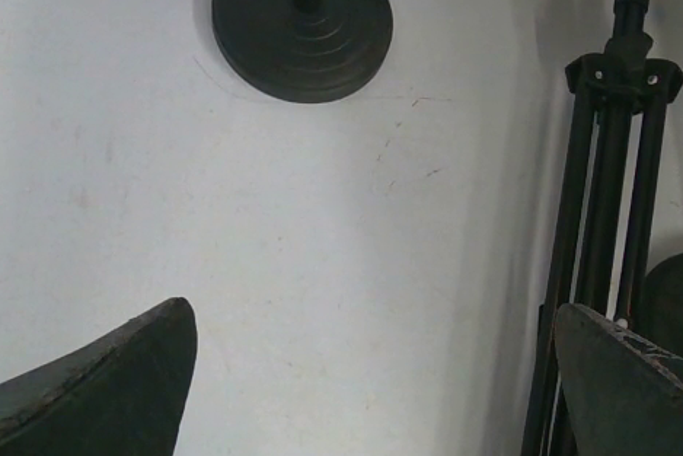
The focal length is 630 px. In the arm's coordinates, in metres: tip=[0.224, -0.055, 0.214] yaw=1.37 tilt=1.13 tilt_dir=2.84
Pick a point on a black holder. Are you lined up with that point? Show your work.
Black holder: at (300, 0)
Where the gripper would land if lowered straight down: (296, 362)
Error right in the image ≈ -0.006 m
Error up in the image ≈ 0.209 m
Image right, in the arm's axes = (cos(yaw), sin(yaw)) = (cos(1.37), sin(1.37)) = (0.199, 0.980)
Image up, in the arm's axes = (-sin(yaw), cos(yaw)) = (-0.980, 0.199)
Move = error right × image right + error up × image up = -0.006 × (0.199, 0.980) + 0.209 × (-0.980, 0.199) = (-0.206, 0.036) m
New position = tip + move = (0.224, -0.055) + (-0.206, 0.036) = (0.018, -0.019) m
Length of the move = √((-0.206)² + 0.036²) = 0.209 m
Lined up (within 0.02 m)? 0.209 ≥ 0.02, so no
